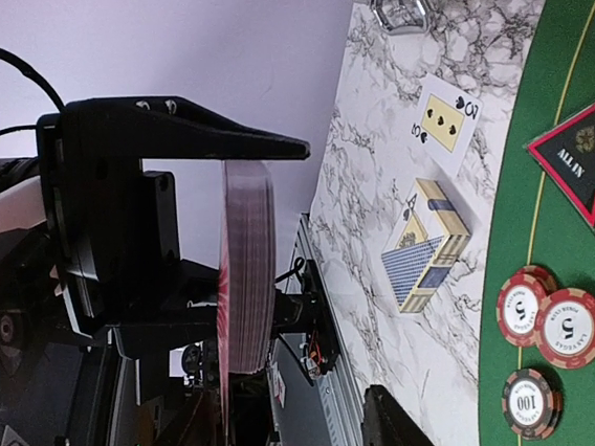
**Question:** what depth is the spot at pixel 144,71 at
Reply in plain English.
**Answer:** I'd say 0.500 m.

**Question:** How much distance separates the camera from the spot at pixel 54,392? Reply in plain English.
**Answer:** Depth: 3.415 m.

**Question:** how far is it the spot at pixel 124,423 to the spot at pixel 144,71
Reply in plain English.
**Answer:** Roughly 4.382 m.

